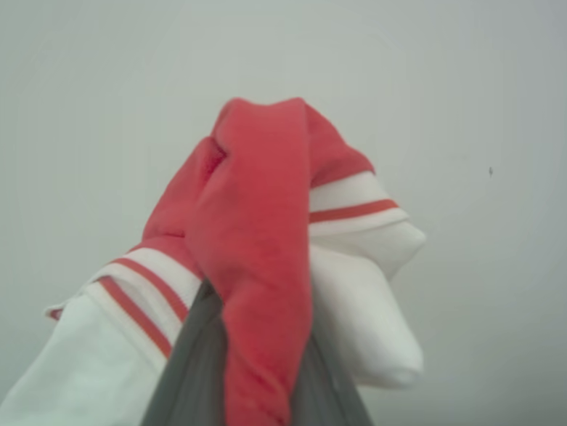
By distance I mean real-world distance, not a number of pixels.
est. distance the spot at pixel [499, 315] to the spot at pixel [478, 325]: 2.6 centimetres
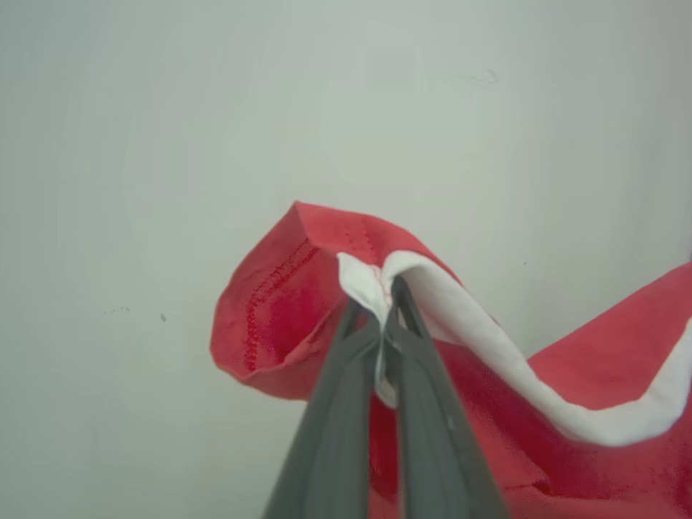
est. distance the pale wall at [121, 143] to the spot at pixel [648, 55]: 77.3 centimetres
